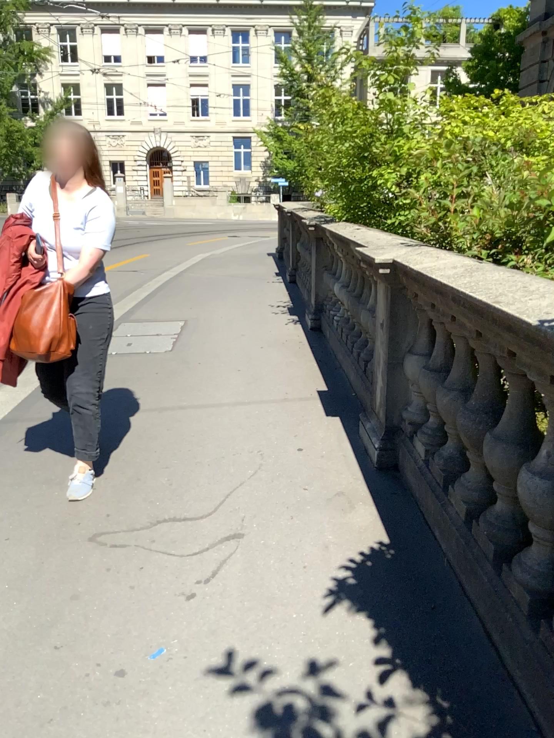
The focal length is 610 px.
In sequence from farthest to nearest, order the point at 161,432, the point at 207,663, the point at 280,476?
1. the point at 161,432
2. the point at 280,476
3. the point at 207,663

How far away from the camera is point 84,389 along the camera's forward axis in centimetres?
285

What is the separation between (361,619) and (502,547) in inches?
20.0

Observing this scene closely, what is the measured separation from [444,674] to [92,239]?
223cm

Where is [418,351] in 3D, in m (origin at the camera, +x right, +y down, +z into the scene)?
(0.66, -0.07, 2.88)

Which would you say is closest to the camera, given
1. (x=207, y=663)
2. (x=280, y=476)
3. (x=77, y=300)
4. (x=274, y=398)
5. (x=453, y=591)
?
(x=207, y=663)

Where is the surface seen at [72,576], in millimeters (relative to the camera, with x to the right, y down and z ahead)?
(-763, 777, 2268)

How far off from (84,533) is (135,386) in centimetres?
202

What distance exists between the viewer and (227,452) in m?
3.29

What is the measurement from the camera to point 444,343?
2.60 meters

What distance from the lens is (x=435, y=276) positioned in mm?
2164

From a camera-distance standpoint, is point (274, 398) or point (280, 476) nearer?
point (280, 476)

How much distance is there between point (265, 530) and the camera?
2.54 m

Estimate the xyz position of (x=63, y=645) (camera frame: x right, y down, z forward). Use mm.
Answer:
(-673, 875, 1921)

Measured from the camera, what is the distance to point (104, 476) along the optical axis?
3.07m

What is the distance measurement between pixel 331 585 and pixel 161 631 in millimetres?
604

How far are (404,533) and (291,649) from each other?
785 millimetres

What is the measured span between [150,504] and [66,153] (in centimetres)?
161

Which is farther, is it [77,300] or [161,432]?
[161,432]

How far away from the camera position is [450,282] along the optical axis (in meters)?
2.01

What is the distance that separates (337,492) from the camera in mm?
2832

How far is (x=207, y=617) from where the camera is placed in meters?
2.03

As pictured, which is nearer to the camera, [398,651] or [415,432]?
[398,651]
